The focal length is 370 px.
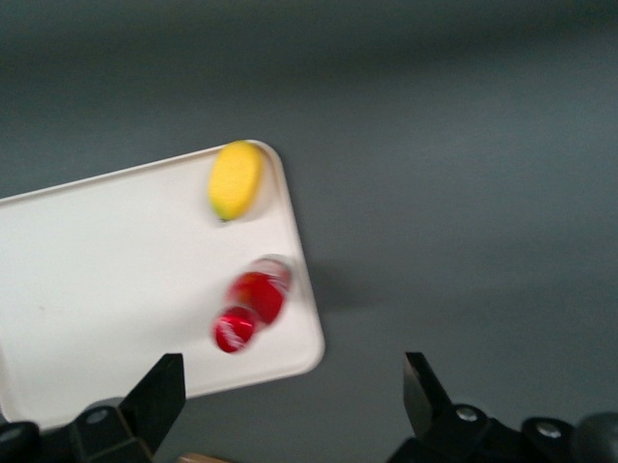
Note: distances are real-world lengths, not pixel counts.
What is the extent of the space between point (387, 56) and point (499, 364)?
14.82 inches

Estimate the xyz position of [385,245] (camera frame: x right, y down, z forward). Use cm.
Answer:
(8.2, 1.5, 42.2)

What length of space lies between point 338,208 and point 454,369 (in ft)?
0.764

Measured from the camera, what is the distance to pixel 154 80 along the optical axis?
40.5 cm

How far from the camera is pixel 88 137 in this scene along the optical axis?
408mm

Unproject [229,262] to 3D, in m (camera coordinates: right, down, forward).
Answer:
(-0.094, 0.035, 0.419)

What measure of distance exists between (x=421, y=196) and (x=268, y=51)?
23.2 cm

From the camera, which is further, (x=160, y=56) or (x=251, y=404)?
(x=251, y=404)

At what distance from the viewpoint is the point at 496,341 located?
0.432 m

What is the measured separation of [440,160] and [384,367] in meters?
0.246

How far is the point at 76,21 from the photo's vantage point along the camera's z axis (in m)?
0.400

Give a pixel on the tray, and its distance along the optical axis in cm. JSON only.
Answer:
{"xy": [117, 271], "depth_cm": 41.7}

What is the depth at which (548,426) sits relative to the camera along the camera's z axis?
0.088 meters

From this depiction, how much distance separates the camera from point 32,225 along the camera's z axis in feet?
1.352

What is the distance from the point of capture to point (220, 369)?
427mm

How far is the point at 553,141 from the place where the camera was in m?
0.417
